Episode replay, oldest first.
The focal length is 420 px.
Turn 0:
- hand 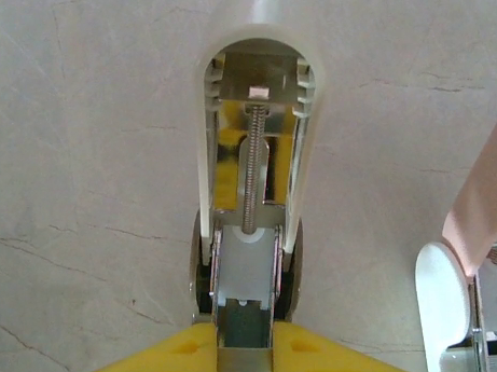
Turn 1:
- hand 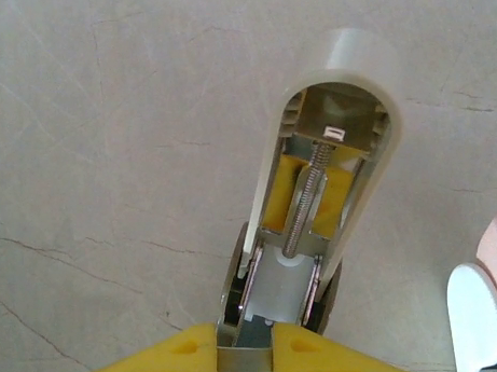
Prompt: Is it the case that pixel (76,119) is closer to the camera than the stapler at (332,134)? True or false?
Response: False.

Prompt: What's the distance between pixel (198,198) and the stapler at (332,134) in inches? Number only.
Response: 2.5

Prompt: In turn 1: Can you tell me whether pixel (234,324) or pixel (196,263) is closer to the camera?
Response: pixel (234,324)

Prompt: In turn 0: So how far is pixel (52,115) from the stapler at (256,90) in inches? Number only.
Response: 3.4

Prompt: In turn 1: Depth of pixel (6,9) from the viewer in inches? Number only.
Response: 5.9

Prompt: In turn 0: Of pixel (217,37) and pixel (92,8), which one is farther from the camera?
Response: pixel (92,8)

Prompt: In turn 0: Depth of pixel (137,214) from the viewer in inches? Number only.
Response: 5.0

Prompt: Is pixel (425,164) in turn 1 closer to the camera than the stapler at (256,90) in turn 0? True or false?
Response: False.

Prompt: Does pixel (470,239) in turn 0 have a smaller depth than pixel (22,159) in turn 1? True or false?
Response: True.

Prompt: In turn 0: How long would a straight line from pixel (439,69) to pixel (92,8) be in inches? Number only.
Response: 4.6

